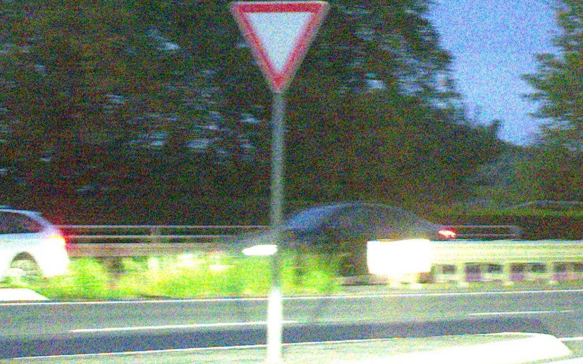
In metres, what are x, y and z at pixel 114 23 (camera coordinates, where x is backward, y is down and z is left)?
(-49.97, -4.01, 4.50)

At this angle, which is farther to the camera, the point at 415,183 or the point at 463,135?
the point at 463,135

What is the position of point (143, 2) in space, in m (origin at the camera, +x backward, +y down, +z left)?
(-50.66, -4.59, 3.81)

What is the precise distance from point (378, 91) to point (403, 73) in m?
2.13

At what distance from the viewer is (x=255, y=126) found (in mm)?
60389

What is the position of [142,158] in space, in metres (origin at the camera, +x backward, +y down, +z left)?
(-53.94, -0.63, 4.11)

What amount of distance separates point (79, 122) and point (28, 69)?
1075 cm

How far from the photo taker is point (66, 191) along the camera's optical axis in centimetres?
6102

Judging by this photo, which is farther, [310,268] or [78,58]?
[78,58]

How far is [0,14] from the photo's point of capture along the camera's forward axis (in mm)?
51147

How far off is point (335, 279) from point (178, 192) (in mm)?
27199

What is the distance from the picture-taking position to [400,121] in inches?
2198

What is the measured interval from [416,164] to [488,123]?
28.7ft

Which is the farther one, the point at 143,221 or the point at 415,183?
the point at 415,183

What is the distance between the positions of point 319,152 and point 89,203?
62.0 feet

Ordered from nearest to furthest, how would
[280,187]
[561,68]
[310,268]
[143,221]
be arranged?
[310,268] → [143,221] → [280,187] → [561,68]

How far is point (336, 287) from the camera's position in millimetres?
29287

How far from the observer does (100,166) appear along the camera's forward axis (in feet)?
171

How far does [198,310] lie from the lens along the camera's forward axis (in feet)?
82.8

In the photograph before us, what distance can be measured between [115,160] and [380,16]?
12287mm

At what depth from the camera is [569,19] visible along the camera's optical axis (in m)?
79.2

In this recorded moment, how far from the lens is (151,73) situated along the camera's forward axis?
165 feet

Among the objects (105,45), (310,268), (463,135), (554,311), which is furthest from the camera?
(463,135)
